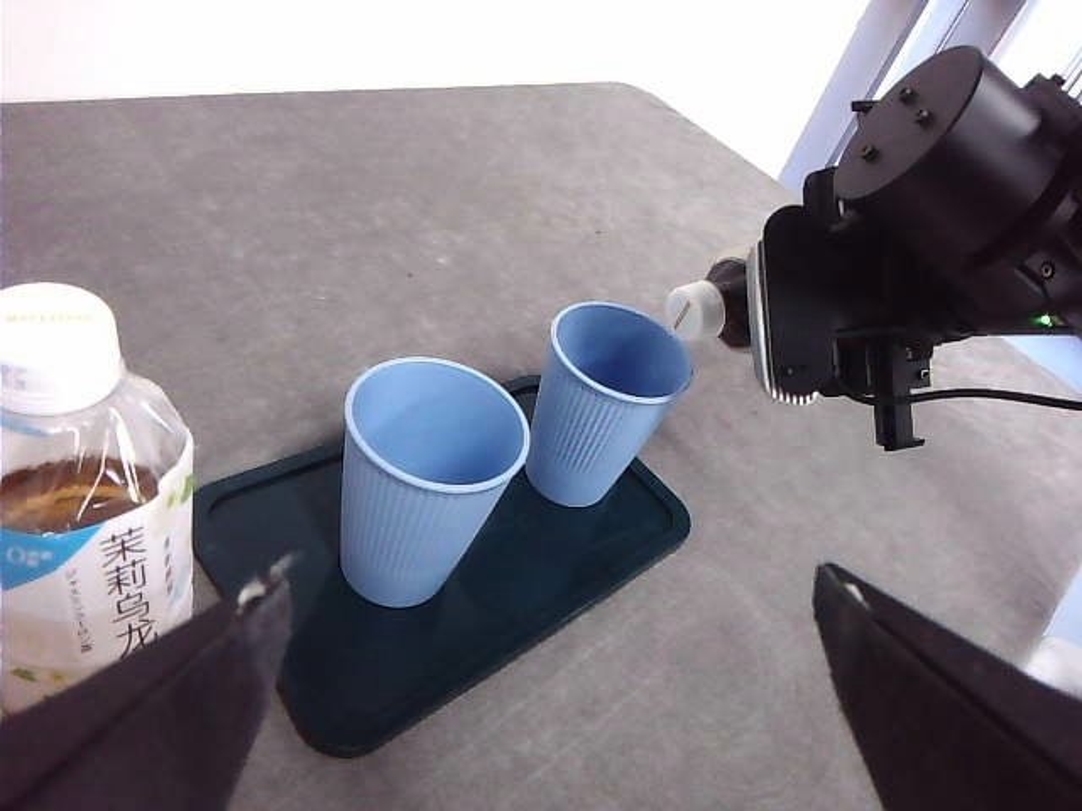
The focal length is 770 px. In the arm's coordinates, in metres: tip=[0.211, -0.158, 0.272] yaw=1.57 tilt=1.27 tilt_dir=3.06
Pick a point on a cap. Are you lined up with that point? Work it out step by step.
Cap: at (694, 308)
Where the gripper would land if it went straight down: below the image
Error right in the image ~ 0.101 m
Error up in the image ~ 0.282 m
Image right, in the arm's axes = (cos(yaw), sin(yaw)) = (cos(1.57), sin(1.57)) = (0.001, 1.000)
Image up, in the arm's axes = (-sin(yaw), cos(yaw)) = (-1.000, 0.001)
Move = error right * image right + error up * image up = 0.101 * (0.001, 1.000) + 0.282 * (-1.000, 0.001) = (-0.282, 0.101) m
Goal = tip + move = (0.211, -0.158) + (-0.282, 0.101) = (-0.071, -0.057) m
Length of the move = sqrt((-0.282)**2 + 0.101**2) = 0.300 m
Lined up (within 0.02 m)? 0.300 >= 0.02, so no
